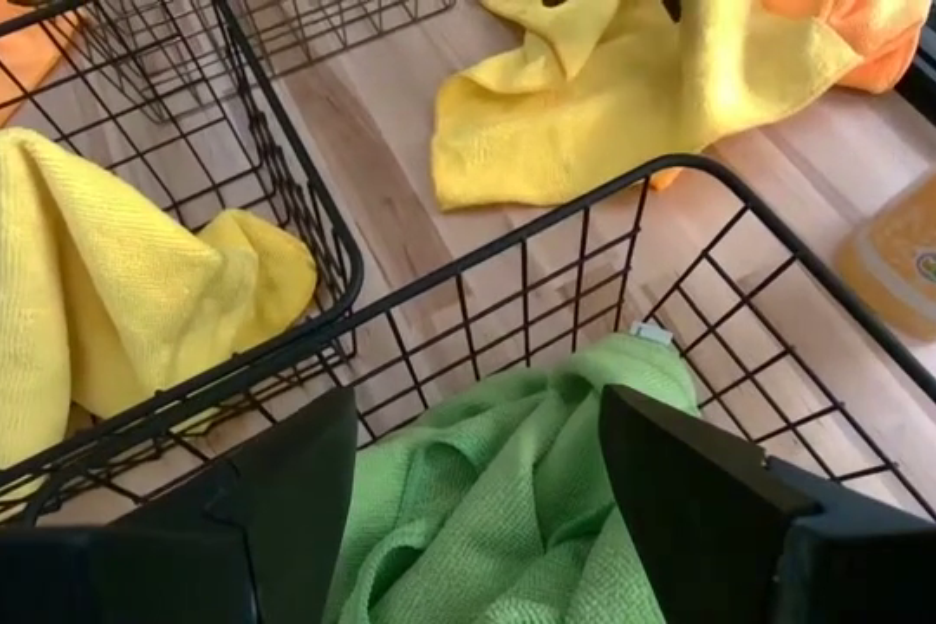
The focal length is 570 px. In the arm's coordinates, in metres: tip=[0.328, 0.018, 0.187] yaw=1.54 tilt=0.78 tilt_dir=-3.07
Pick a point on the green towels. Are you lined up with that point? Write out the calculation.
Green towels: pixel (510, 486)
Spot straight below the gripper: (490, 481)
Gap right in the picture ≈ 0.007 m
Gap up in the picture ≈ -0.002 m
Picture right, in the arm's axes = (cos(yaw), sin(yaw)) = (cos(1.54), sin(1.54)) = (0.031, 1.000)
Picture up, in the arm's axes = (-sin(yaw), cos(yaw)) = (-1.000, 0.031)
Move = gap right * picture right + gap up * picture up = 0.007 * (0.031, 1.000) + (-0.002) * (-1.000, 0.031) = (0.002, 0.007) m
Target = tip + move = (0.328, 0.018) + (0.002, 0.007) = (0.330, 0.025) m
Length of the move = sqrt(0.002^2 + 0.007^2) = 0.007 m
Lined up (within 0.02 m)? 0.007 < 0.02, so yes
